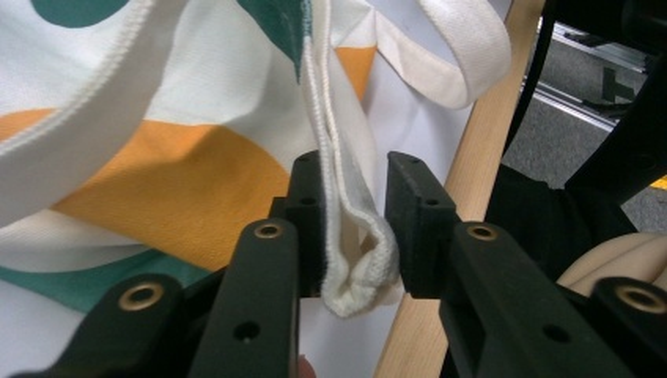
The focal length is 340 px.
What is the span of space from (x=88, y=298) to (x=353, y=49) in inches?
6.89

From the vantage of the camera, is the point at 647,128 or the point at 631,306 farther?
the point at 647,128

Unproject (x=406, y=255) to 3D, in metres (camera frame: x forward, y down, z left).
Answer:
(0.085, 0.017, -0.018)

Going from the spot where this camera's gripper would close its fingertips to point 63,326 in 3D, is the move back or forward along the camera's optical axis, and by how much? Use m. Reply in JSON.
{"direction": "forward", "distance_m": 0.025}

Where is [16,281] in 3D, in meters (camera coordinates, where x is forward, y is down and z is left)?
(0.133, 0.036, 0.124)

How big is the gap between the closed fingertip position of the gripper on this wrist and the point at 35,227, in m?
0.103

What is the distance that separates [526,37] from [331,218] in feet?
0.920

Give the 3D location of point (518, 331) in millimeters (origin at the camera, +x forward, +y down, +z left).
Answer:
(49, 21, -27)

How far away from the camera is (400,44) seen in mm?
222

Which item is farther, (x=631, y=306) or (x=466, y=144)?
(x=466, y=144)

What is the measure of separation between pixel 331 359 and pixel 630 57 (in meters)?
1.815

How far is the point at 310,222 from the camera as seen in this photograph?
81mm

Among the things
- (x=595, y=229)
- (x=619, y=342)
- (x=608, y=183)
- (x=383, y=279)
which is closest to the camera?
(x=619, y=342)

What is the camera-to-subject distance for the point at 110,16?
179mm

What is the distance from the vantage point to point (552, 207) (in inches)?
12.23

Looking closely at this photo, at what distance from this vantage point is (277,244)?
0.069 meters

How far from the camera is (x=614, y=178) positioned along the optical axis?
390 mm

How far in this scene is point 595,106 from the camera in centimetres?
116.4

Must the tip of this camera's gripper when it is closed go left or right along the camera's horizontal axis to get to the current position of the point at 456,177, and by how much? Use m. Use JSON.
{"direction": "right", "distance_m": 0.068}

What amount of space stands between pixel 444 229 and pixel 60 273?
0.461ft

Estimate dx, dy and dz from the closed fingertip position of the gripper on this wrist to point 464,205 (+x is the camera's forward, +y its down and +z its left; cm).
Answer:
(8.7, 1.4, -7.0)

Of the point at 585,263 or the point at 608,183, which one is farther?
the point at 608,183

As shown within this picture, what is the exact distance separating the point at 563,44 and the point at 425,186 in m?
1.626

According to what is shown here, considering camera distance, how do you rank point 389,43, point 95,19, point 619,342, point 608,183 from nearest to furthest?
1. point 619,342
2. point 95,19
3. point 389,43
4. point 608,183

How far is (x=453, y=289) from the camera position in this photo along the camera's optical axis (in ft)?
0.238

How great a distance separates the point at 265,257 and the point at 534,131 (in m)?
1.221

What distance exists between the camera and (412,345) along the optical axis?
0.505 ft
